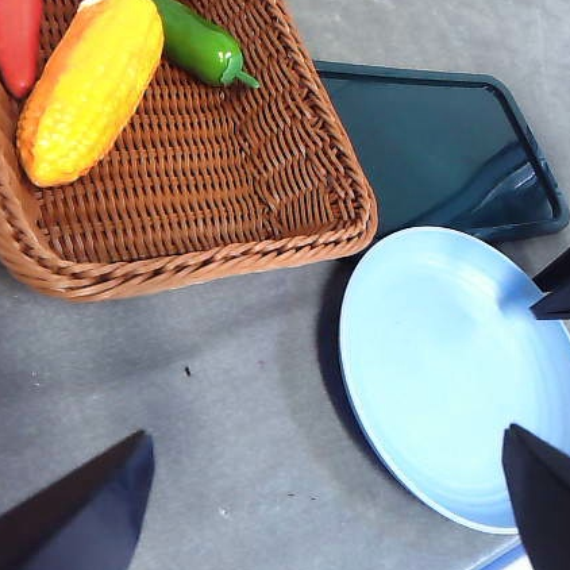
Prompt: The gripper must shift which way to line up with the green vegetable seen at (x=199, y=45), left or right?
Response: left

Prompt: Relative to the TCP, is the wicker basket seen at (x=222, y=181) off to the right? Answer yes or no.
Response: No.

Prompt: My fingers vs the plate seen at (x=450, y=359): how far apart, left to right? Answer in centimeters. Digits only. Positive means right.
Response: 8.0

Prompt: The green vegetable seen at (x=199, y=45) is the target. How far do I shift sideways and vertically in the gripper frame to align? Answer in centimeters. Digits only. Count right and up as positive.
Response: (-7.8, 8.3)

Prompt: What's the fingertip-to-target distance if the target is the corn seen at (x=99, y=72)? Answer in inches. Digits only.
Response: 10.0

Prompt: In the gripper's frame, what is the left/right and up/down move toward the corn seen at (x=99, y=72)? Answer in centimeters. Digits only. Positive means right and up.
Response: (-11.4, 6.8)

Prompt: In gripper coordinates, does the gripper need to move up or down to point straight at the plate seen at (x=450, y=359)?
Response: down

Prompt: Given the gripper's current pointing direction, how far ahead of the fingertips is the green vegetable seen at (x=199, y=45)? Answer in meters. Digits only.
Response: 0.287

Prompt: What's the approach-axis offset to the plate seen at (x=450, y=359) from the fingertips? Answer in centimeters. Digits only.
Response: 26.8

